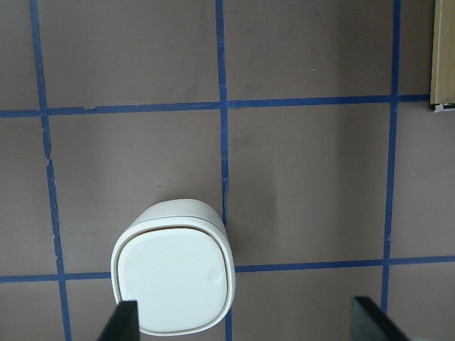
Input: Along the direction of approach, how far does the trash can lie ahead of the tips in cm?
Output: 19.6 centimeters
Input: If I wanted my jaws lined up with the trash can, how far would I slide sideways in cm?
Output: left by 5.6 centimeters
